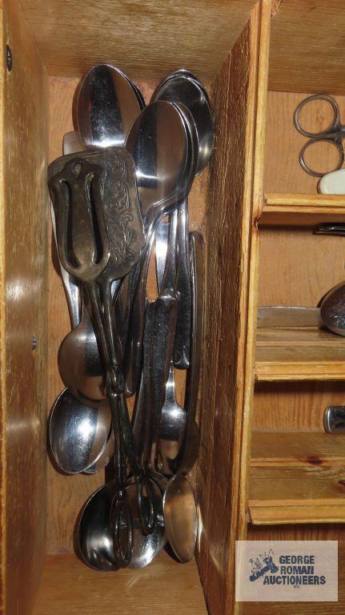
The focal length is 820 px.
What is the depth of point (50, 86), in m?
0.501
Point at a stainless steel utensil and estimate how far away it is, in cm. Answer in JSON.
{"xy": [180, 483], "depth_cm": 50.8}
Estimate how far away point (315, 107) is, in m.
0.514
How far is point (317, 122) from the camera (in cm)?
51.5
